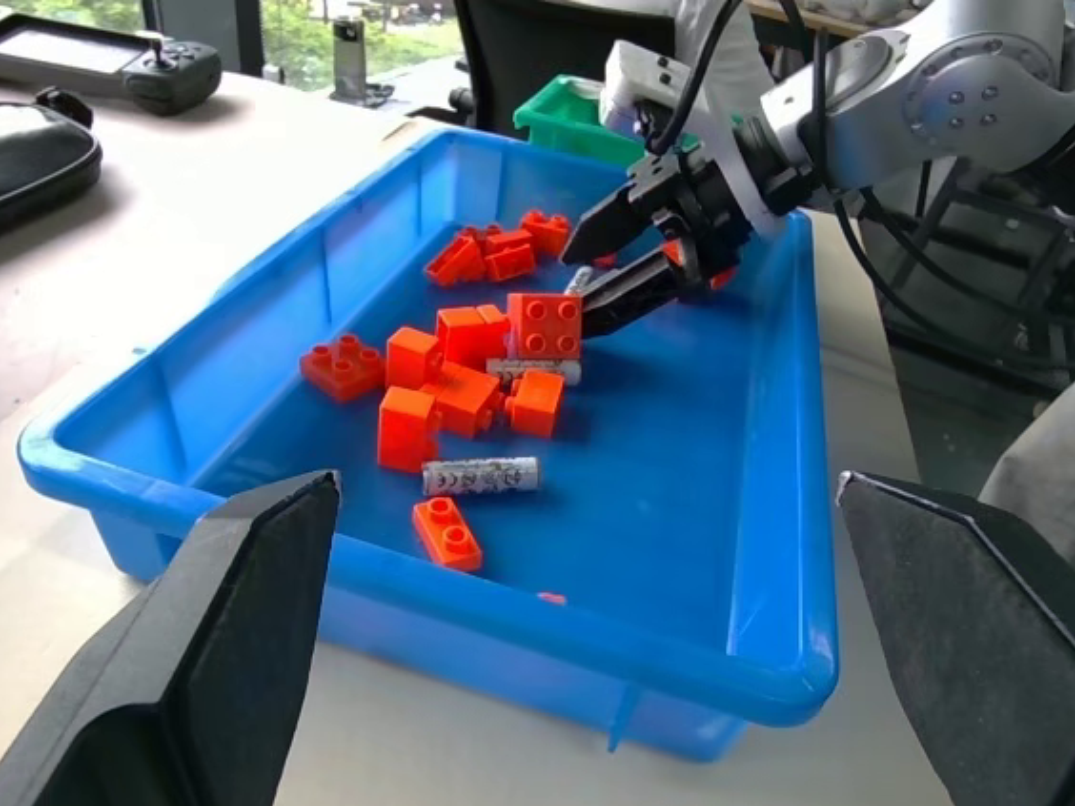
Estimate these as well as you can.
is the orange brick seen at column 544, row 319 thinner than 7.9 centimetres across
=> Yes.
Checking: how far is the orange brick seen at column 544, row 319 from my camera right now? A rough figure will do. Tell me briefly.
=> Around 35 centimetres.
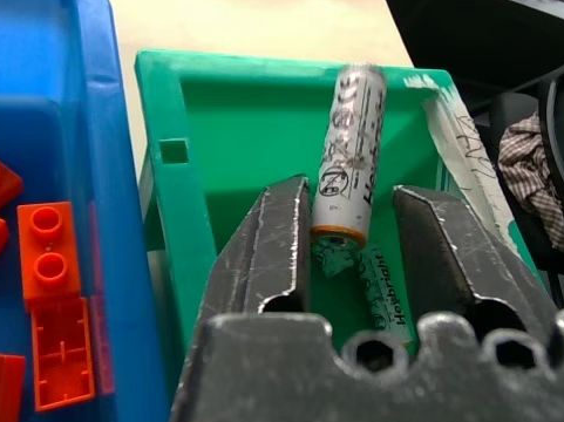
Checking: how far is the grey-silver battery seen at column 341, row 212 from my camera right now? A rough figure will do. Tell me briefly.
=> Around 10 centimetres.
